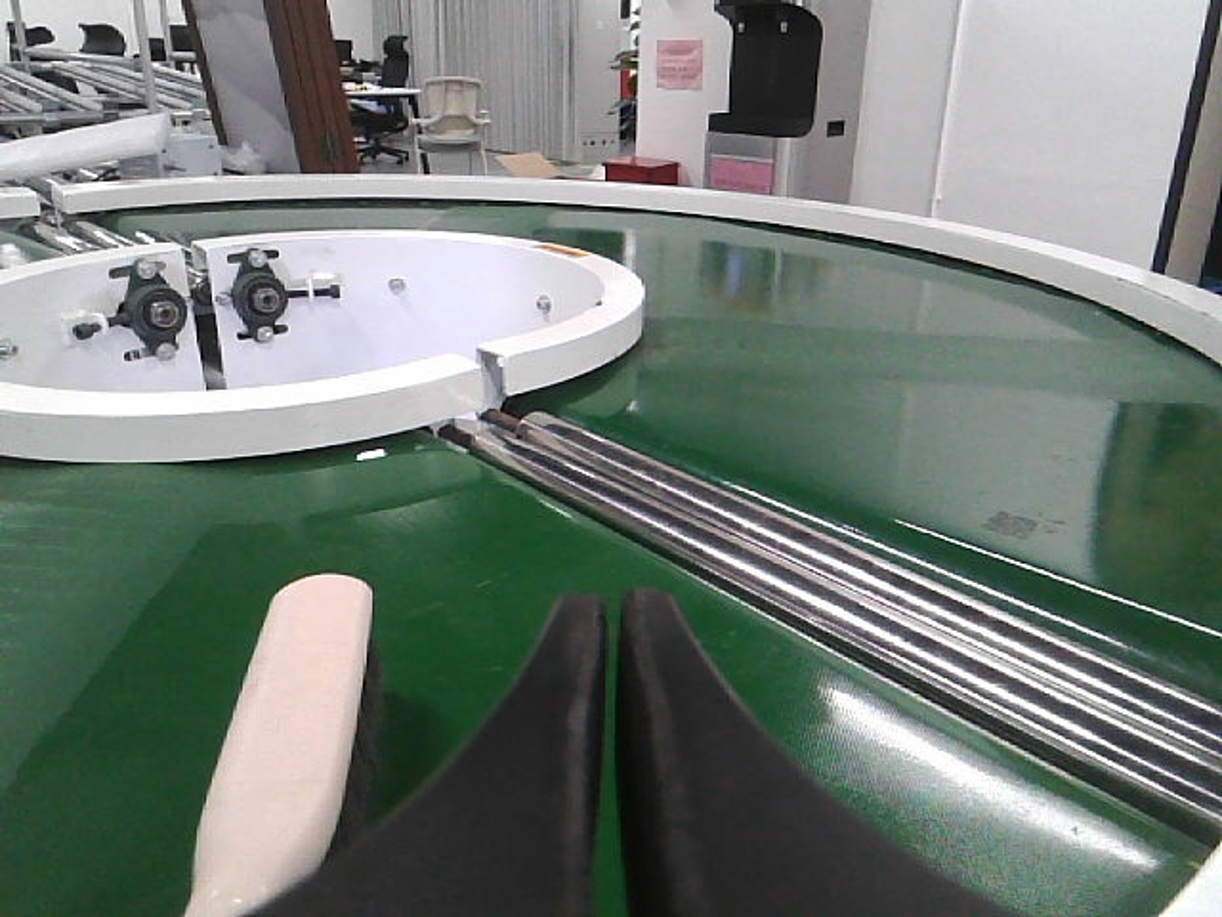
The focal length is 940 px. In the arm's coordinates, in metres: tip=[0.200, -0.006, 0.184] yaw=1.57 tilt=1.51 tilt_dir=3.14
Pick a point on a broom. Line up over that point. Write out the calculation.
Broom: at (287, 736)
Going straight down, the gripper lands: below the image
Offset right in the image ≈ -0.087 m
Offset up in the image ≈ 0.117 m
Image right, in the arm's axes = (cos(yaw), sin(yaw)) = (cos(1.57), sin(1.57)) = (0.001, 1.000)
Image up, in the arm's axes = (-sin(yaw), cos(yaw)) = (-1.000, 0.001)
Move = offset right × image right + offset up × image up = -0.087 × (0.001, 1.000) + 0.117 × (-1.000, 0.001) = (-0.117, -0.087) m
Target = tip + move = (0.200, -0.006) + (-0.117, -0.087) = (0.083, -0.093) m
Distance to move = √((-0.117)² + (-0.087)²) = 0.146 m
Lined up already (within 0.02 m)? 0.146 ≥ 0.02, so no
